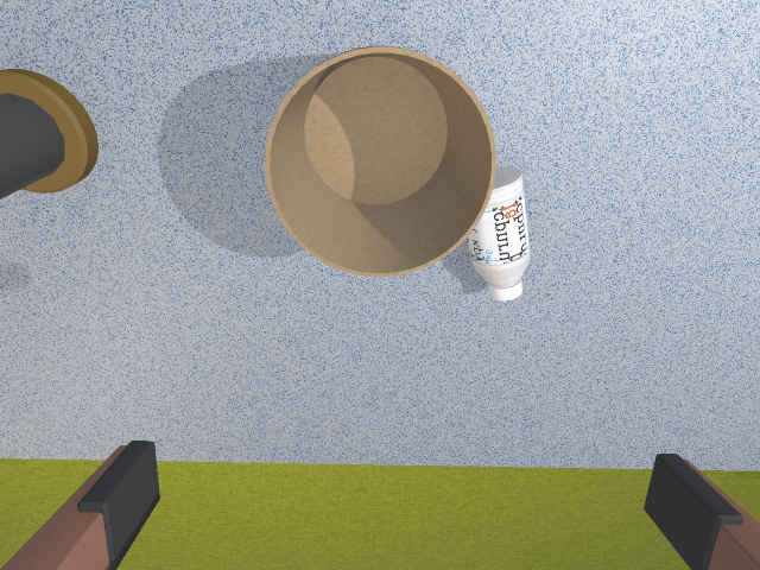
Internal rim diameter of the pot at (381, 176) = 13 cm
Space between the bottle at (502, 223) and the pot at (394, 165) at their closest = 1 cm
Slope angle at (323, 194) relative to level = 83 deg
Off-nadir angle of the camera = 30 deg
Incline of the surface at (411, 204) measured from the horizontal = 83 deg
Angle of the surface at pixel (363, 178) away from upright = 90 deg
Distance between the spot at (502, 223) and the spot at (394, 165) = 10 cm
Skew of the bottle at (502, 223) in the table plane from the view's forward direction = 11 deg
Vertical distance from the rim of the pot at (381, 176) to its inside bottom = 11 cm
